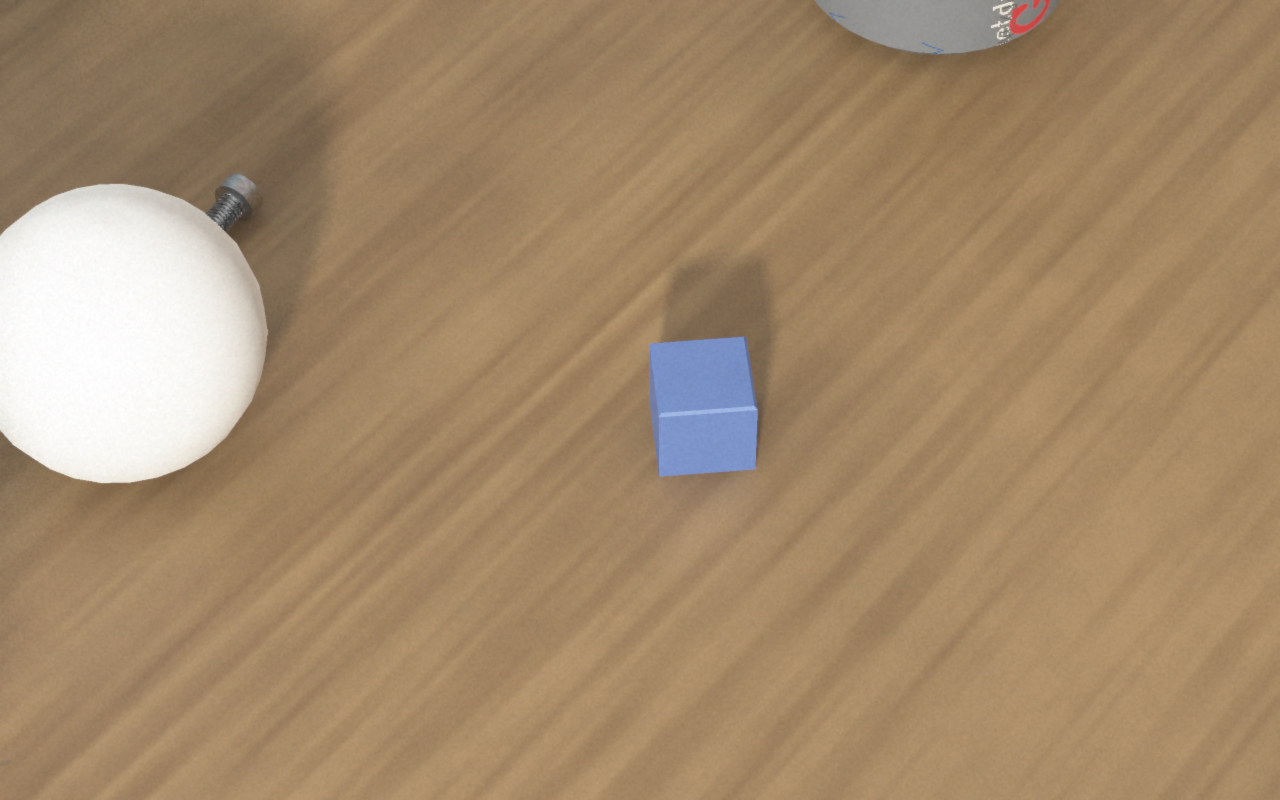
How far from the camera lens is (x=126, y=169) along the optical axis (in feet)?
2.11

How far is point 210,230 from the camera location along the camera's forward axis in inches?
22.30

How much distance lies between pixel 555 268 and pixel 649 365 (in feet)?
0.14

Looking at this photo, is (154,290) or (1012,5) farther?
(1012,5)

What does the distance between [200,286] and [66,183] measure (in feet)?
0.32

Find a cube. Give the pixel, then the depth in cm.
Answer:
(703,406), 57.4 cm

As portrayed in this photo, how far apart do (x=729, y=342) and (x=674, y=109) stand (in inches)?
3.44

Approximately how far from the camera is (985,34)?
0.65 metres

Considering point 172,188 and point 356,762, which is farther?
point 172,188

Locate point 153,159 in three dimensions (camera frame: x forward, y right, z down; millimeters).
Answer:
(646, -104, -51)

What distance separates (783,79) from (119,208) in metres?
0.17

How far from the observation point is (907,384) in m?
0.60

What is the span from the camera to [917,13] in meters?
0.65

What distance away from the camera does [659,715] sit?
1.808 ft

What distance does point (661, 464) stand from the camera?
584 mm

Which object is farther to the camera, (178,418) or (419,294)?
(419,294)

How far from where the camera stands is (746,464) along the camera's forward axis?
58.7 cm

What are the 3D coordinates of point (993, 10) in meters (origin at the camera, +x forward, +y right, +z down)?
(0.650, 0.076, -0.084)
